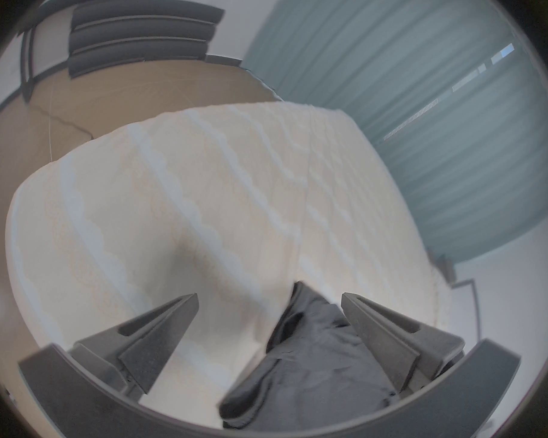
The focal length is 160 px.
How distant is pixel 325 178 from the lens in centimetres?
30.4

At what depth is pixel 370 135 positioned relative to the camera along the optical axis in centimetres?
118.1

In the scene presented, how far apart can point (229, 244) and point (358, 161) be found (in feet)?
1.846

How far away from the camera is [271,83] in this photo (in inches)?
56.67

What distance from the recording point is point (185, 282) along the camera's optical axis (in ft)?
0.350

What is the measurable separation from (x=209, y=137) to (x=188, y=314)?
18.1cm

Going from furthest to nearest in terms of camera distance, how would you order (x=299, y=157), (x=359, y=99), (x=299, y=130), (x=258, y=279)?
(x=359, y=99), (x=299, y=130), (x=299, y=157), (x=258, y=279)

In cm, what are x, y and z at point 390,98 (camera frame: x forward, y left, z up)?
(91.4, -98.4, 100.5)

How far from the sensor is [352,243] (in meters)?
0.272

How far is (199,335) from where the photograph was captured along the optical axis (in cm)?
9.6

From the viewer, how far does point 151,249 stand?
0.323 feet

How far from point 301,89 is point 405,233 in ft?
5.234

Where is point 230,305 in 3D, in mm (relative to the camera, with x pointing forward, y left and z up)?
(120, 37, -74)

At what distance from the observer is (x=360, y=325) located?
2.71 inches

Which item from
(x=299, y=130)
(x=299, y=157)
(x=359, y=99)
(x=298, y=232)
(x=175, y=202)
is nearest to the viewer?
(x=175, y=202)

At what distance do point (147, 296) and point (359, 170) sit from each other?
59.6 centimetres

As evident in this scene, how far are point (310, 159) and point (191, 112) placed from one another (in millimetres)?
225

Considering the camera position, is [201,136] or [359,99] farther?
[359,99]

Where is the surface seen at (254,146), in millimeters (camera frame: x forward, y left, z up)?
(208, 27, 102)

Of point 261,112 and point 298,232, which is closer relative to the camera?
point 298,232

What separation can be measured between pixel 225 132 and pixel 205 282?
0.591 feet

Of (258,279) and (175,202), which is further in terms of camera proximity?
(258,279)

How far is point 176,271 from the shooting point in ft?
0.347
